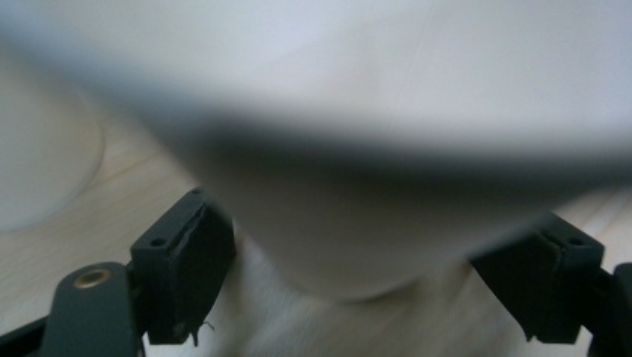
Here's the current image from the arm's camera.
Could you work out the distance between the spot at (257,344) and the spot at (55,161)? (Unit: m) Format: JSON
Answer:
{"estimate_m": 0.102}
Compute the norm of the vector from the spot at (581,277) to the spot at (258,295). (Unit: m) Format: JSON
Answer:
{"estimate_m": 0.079}
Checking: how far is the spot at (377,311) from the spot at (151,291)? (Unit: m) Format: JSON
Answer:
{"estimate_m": 0.062}
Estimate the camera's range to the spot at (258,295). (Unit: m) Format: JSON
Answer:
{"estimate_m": 0.098}
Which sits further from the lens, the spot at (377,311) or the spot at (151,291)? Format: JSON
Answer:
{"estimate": "spot at (377,311)"}
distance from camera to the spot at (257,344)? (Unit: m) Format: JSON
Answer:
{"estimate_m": 0.091}
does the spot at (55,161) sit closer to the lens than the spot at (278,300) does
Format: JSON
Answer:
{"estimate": false}
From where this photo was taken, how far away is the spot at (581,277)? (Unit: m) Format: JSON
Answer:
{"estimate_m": 0.063}
